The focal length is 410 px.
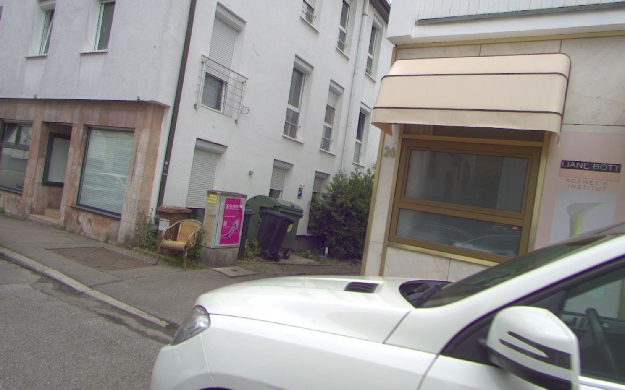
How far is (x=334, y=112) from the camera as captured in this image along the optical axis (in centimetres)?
1438

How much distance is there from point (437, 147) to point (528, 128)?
50.4 inches

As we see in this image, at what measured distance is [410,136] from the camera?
524 cm

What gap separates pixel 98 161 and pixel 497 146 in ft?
26.4

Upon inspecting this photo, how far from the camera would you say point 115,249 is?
7958 millimetres

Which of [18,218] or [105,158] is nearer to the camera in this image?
[105,158]

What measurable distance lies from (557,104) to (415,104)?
1318 mm

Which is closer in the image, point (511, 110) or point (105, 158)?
point (511, 110)

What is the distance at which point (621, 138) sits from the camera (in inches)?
163

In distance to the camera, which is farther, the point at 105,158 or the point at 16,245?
the point at 105,158

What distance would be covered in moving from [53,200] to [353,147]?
9543 millimetres

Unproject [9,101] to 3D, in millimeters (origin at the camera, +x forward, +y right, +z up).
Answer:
(10977, -7952, 2369)

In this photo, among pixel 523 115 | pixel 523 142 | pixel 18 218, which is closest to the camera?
pixel 523 115

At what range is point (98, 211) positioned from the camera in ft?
28.8

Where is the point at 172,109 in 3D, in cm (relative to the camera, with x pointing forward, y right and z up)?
(824, -278, 163)

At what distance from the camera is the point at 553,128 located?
12.3ft

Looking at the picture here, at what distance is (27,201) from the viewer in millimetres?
10165

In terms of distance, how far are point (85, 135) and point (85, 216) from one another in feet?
5.78

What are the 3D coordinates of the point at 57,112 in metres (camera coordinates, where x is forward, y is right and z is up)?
(9.77, -5.97, 1.86)

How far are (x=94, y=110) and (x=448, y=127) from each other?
7780mm

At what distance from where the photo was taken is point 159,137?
27.0ft

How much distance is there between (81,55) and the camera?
9.28 metres

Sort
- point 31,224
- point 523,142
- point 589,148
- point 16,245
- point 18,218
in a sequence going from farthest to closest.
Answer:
point 18,218 → point 31,224 → point 16,245 → point 523,142 → point 589,148
